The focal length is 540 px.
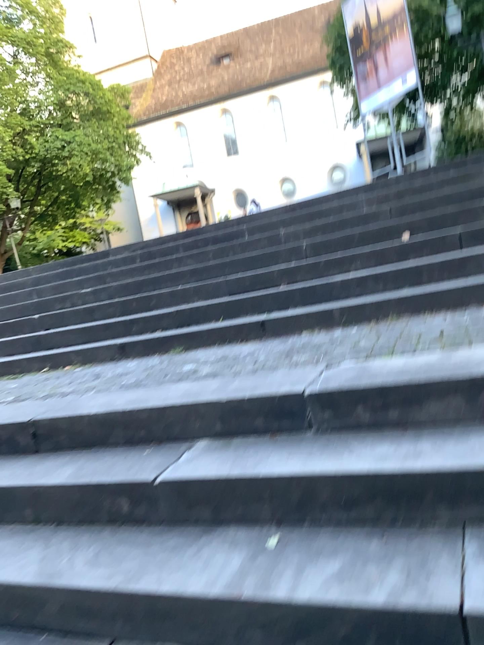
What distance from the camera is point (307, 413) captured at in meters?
1.78

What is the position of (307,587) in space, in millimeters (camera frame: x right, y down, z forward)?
(153, 622, 1233)

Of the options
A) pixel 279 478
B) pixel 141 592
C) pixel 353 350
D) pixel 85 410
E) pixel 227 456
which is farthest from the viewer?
pixel 353 350

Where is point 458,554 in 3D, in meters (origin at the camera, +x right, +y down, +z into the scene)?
(0.50, 0.54, 1.23)

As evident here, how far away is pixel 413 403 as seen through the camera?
5.34 feet

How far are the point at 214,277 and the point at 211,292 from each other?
0.88 feet

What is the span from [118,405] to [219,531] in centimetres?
84

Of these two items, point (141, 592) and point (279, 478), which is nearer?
point (141, 592)

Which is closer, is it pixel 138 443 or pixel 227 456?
pixel 227 456

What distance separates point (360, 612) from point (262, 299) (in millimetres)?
2802

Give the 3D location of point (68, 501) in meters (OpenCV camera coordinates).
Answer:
(-0.57, 0.62, 1.78)

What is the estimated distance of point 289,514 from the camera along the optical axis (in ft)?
4.83

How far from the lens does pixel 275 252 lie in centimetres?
462

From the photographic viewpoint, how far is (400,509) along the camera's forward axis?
1362 millimetres

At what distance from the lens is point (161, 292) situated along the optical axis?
15.3 feet

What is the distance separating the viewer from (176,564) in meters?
1.44

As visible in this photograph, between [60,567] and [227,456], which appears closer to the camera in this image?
[60,567]

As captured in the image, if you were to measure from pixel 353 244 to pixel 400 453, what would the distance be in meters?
2.85

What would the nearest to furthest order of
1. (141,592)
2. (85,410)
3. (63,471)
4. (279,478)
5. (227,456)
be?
(141,592) < (279,478) < (227,456) < (63,471) < (85,410)

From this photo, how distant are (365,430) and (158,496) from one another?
26.4 inches

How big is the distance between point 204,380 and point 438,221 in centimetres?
246

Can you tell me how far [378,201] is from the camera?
4.78 m

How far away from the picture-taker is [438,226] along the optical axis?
155 inches
